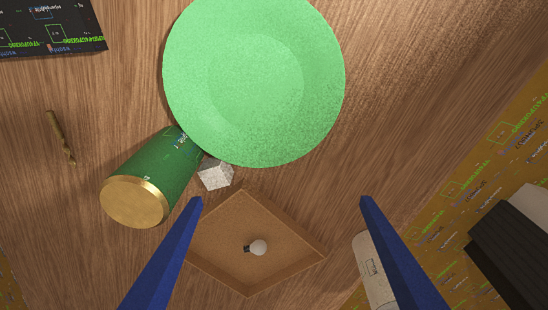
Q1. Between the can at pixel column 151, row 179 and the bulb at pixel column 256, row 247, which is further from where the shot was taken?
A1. the bulb

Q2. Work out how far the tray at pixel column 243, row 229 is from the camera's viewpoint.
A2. 39.7 centimetres

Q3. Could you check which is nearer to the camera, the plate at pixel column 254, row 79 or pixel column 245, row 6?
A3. pixel column 245, row 6

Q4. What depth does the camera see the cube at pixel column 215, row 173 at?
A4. 30.5 centimetres

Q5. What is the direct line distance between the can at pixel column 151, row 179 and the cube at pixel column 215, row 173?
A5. 9.9 centimetres

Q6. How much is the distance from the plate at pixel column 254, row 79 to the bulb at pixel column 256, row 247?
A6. 26.8 centimetres

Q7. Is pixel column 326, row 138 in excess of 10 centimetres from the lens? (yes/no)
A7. yes

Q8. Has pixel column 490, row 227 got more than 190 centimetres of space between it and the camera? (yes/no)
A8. no

